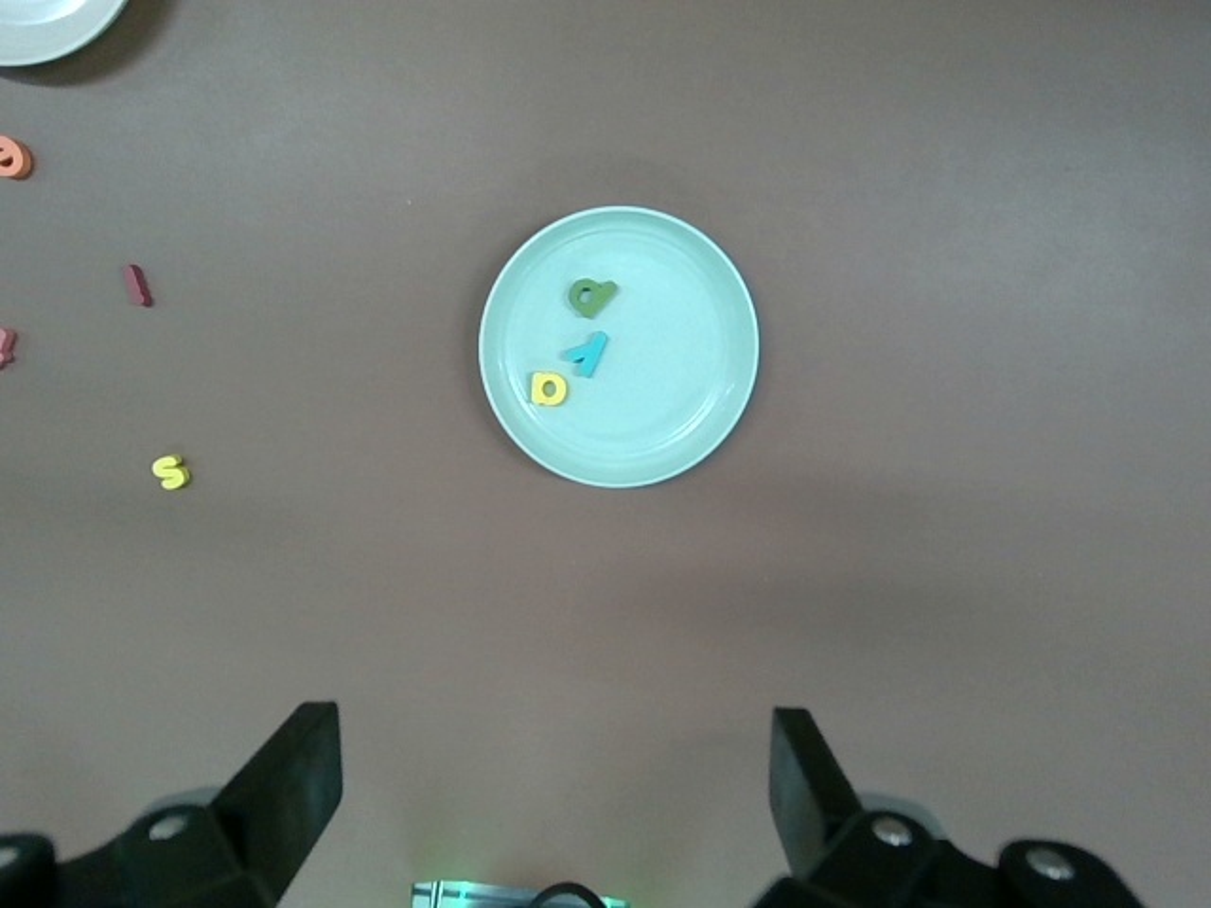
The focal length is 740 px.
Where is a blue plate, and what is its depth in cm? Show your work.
Position in the image: (666, 392)
Edges: (618, 207), (618, 487)
Size in pixels = 487 - 207 = 280 px
True size ≈ 19.9 cm
Depth = focal length * true size / size in pixels = 740 * 19.9 / 280 = 52.6 cm
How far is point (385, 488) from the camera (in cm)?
56.4
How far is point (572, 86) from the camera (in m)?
0.499
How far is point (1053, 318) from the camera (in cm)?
55.2
